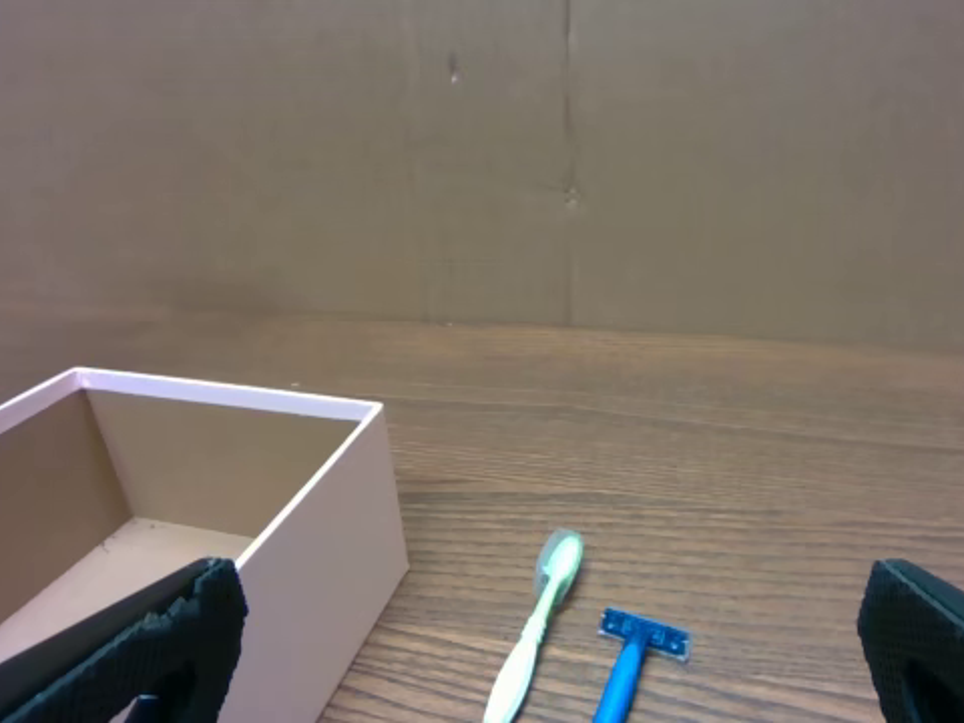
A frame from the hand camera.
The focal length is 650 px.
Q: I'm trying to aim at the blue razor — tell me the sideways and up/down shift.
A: Move 4.6 centimeters to the right and 16.8 centimeters down.
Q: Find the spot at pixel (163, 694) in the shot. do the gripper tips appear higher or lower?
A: In the shot, the gripper tips appear higher than the spot at pixel (163, 694).
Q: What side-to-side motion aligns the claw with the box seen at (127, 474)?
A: Around 24.8 centimeters to the left.
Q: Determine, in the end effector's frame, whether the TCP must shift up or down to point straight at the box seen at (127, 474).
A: To aim directly at the box seen at (127, 474), the end effector must shift, in its own frame, down.
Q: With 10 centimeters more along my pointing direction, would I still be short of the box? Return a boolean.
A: True
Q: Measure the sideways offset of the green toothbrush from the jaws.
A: About 1.0 centimeters to the right, I think.
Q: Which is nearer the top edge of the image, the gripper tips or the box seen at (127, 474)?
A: The box seen at (127, 474) is closer to the top edge than the gripper tips.
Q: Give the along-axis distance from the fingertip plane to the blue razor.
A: The blue razor: 14.8 centimeters.
